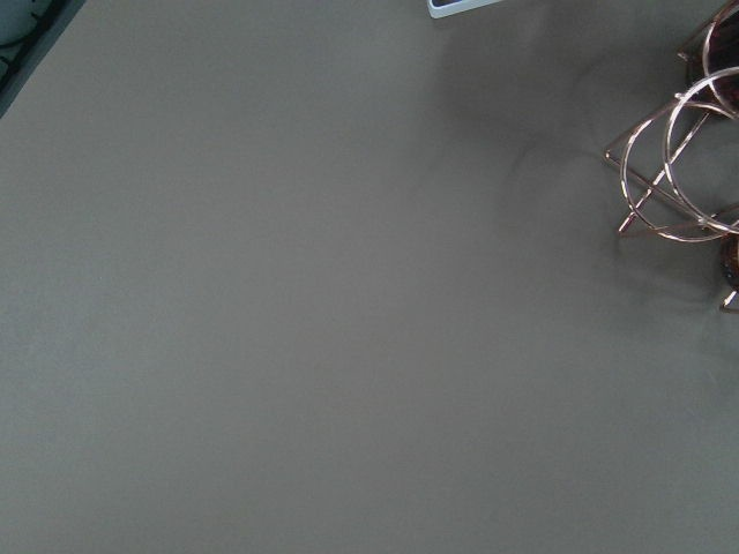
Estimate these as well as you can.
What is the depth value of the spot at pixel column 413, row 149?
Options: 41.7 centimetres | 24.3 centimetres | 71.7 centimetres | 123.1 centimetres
41.7 centimetres
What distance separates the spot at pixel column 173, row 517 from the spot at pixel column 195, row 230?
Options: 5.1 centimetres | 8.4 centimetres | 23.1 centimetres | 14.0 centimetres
23.1 centimetres
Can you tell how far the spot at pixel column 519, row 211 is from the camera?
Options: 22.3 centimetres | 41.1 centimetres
41.1 centimetres
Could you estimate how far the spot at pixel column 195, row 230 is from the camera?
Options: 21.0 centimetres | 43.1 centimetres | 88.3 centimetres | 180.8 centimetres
43.1 centimetres
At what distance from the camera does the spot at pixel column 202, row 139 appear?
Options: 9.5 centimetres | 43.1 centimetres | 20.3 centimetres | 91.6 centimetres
43.1 centimetres
